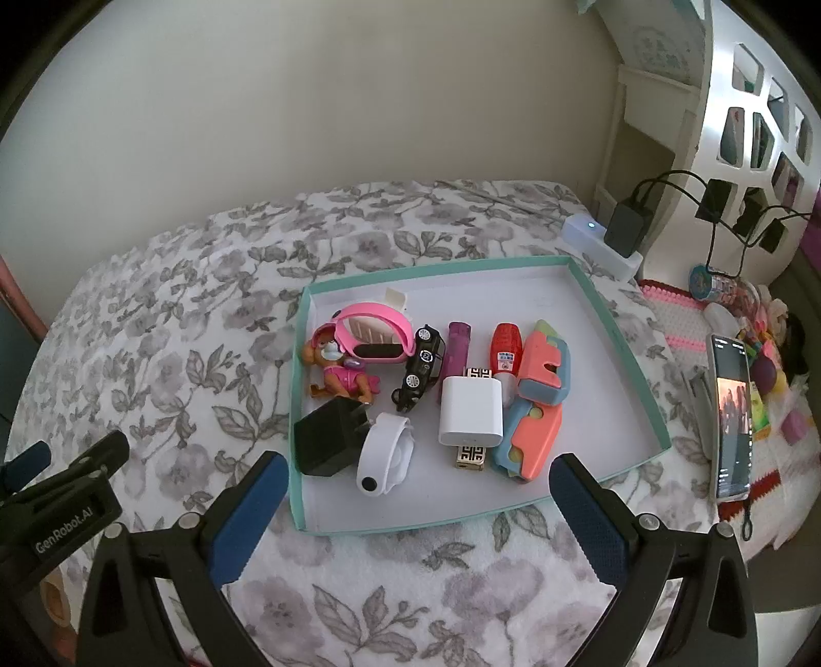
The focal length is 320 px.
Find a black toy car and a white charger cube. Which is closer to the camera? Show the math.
Black toy car: at (423, 367), depth: about 23.8 cm
White charger cube: at (471, 401), depth: about 20.5 cm
Compare the depths: 20.5 < 23.8
Answer: white charger cube
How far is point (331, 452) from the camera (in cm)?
19.3
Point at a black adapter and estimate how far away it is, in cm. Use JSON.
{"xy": [628, 226], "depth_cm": 28.4}
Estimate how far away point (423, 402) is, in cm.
25.5
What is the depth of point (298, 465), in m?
0.21
